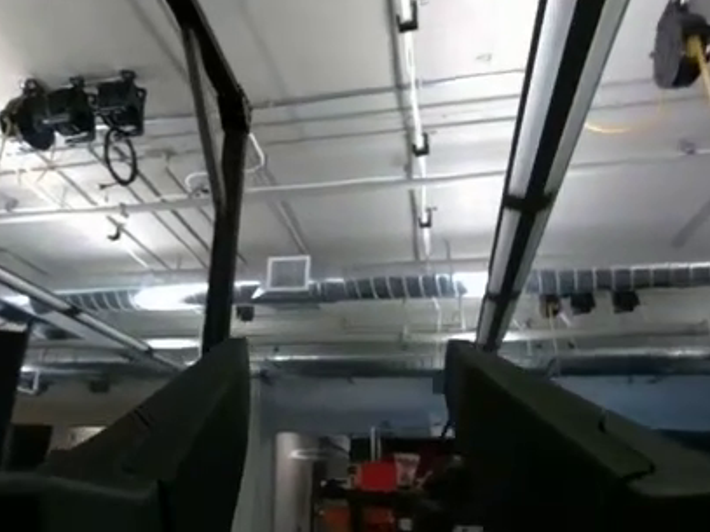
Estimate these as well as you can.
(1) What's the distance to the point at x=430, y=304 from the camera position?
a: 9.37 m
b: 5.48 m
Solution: b
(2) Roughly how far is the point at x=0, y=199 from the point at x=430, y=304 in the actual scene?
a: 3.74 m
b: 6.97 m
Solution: a
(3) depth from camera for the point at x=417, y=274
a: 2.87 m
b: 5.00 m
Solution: b
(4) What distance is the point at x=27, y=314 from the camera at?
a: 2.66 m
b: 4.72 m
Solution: b
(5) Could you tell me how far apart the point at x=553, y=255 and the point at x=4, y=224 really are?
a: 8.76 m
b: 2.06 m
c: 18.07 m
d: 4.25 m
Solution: d
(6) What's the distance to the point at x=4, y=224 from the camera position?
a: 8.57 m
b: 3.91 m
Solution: b
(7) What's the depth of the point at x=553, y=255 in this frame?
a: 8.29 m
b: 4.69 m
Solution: b
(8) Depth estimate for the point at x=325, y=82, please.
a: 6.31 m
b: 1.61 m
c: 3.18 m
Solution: c
